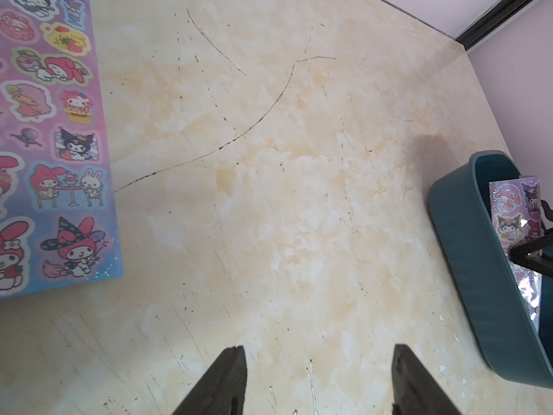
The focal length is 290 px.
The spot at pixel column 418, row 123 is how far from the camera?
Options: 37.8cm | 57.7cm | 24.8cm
37.8cm
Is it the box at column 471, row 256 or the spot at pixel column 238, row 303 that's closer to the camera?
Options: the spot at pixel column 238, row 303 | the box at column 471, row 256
the spot at pixel column 238, row 303
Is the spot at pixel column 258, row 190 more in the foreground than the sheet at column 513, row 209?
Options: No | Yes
Yes
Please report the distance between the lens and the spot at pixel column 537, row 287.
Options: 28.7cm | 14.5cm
28.7cm
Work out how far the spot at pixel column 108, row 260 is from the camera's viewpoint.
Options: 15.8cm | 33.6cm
15.8cm
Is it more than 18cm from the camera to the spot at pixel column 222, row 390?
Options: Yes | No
No
